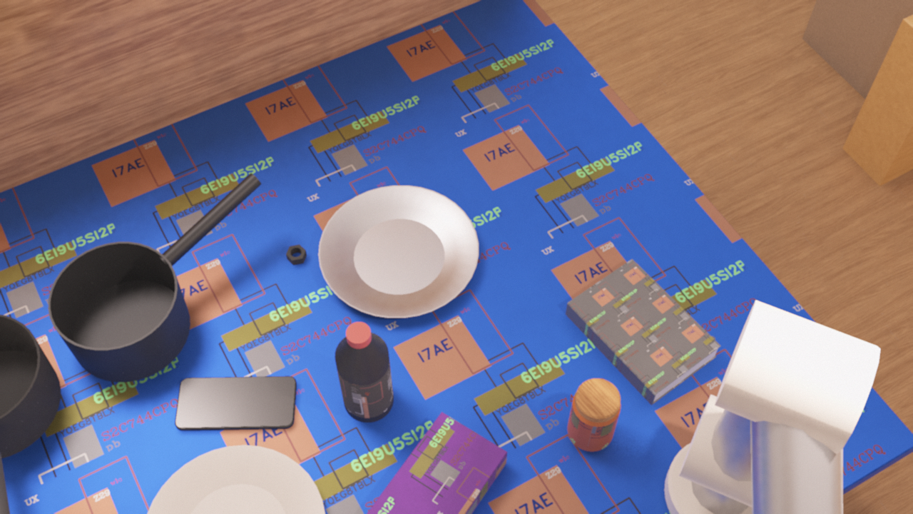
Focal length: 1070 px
### What is the distance between the jar at (594, 415) and the plate at (398, 251), measured point to point? (Unit: metres) Reply in plain English.
Roughly 0.41 metres.

### quick check: the jar at (594, 415) or the plate at (398, 251) closer to cam? Reply in plain English.
The closer one is the jar.

### i need the depth for the phone at (236, 403)
(Unit: metres) Reply in plain English.
I'd estimate 1.42 metres.

### What's the spatial distance between the phone at (236, 403) and the pot at (130, 300)? (Unit: metres) Reply in plain English.
Straight line: 0.24 metres.

### nearer the camera? the spot at (863, 199) or the pot at (130, 300)
Reply in plain English.
the pot at (130, 300)

